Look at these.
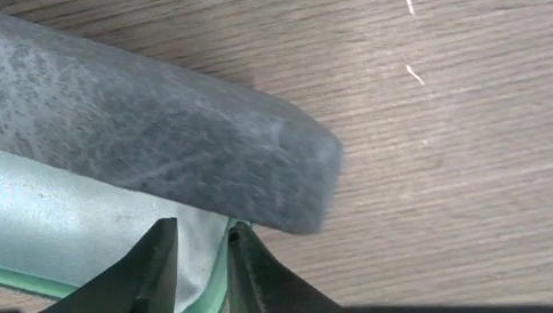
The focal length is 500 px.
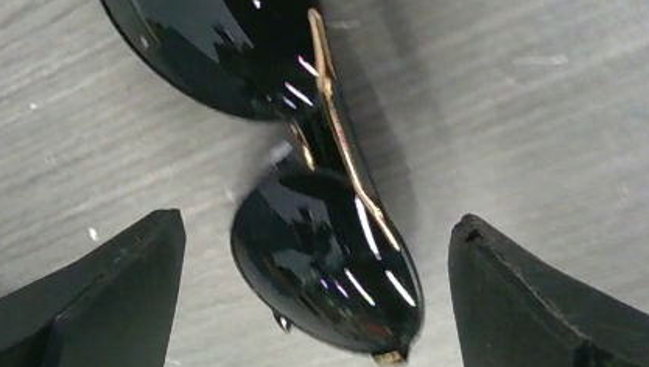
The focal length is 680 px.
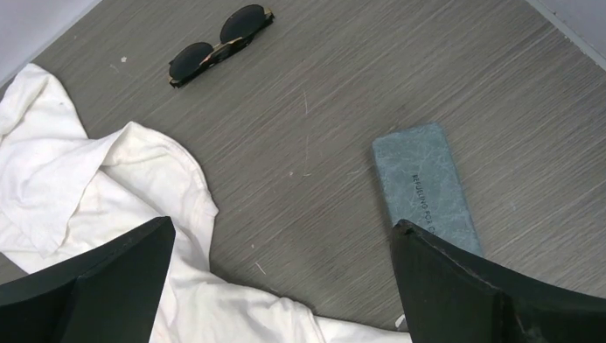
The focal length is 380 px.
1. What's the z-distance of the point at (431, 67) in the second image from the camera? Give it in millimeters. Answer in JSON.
{"answer_mm": 160}
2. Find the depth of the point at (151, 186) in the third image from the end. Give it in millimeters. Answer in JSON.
{"answer_mm": 74}
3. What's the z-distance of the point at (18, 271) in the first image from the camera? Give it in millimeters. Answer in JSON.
{"answer_mm": 156}
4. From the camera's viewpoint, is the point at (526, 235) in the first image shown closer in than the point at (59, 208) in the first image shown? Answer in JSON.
{"answer": false}
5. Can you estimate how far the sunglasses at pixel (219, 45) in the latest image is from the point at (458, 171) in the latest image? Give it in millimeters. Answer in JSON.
{"answer_mm": 289}
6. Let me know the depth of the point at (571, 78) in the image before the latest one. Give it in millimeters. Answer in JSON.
{"answer_mm": 159}
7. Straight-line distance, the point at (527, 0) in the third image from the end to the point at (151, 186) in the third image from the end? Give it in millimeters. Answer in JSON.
{"answer_mm": 138}
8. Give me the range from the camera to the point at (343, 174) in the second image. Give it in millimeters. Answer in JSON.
{"answer_mm": 158}
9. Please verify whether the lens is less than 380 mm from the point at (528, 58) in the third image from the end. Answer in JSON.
{"answer": true}
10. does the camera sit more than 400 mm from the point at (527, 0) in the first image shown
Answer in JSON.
{"answer": false}
